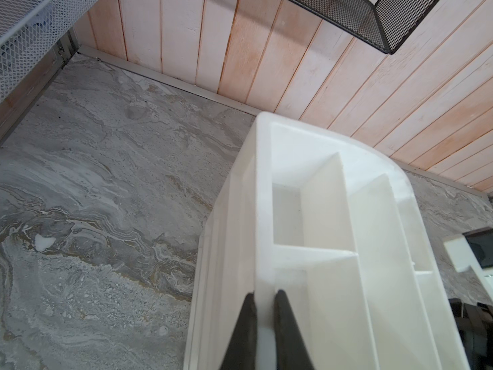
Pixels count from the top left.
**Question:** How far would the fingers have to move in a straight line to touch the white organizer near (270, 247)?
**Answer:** 2.1 cm

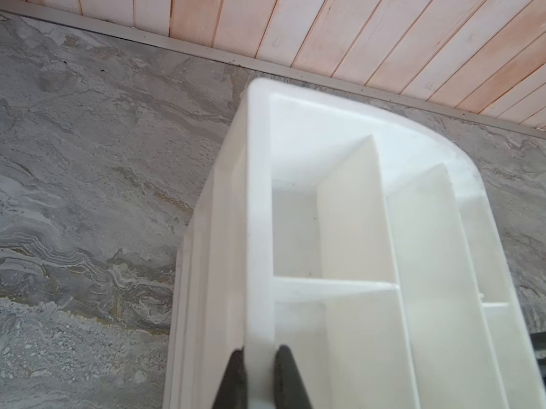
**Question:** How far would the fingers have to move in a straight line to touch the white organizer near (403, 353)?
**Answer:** 6.9 cm

